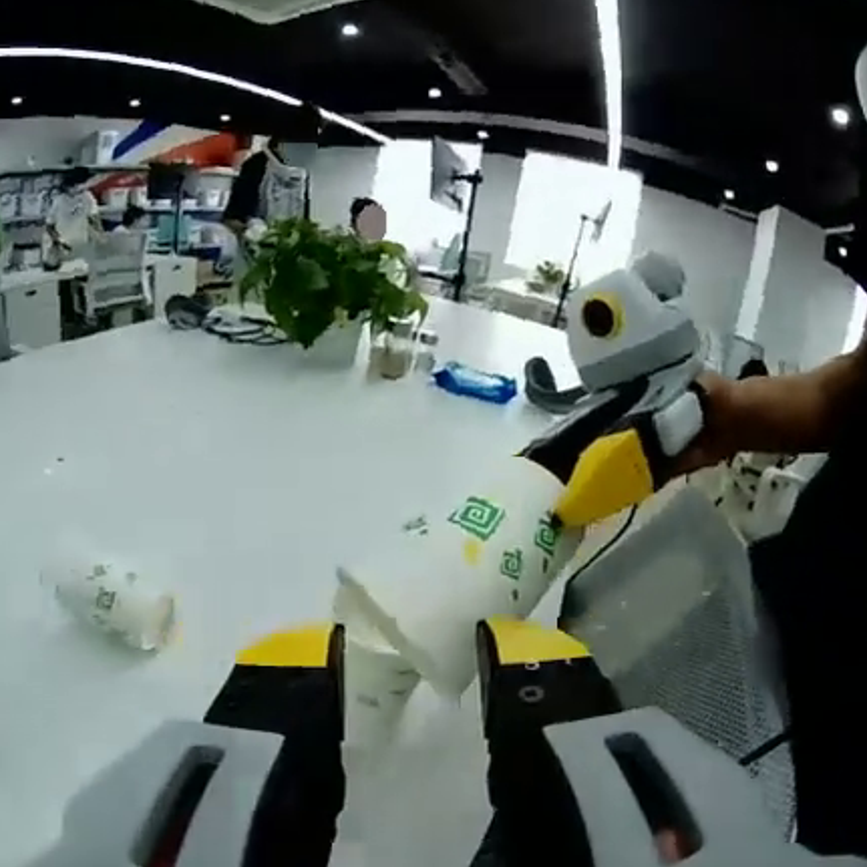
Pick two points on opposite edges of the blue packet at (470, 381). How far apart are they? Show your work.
Real size ≈ 17.2 cm
Edge pixels: (436, 372), (515, 394)
Size in the image = √((515 - 436)² + (394 - 372)²) = 82 px
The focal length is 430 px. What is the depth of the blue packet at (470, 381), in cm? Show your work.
Depth = focal length × real size / size in the image = 430 × 17.2 / 82 = 90.2 cm
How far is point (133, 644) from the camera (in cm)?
23.4
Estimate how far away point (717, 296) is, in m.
4.205
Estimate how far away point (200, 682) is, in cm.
24.6
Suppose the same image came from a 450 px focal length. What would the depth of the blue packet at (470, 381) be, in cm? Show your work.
Depth = focal length × real size / size in the image = 450 × 17.2 / 82 = 94.4 cm
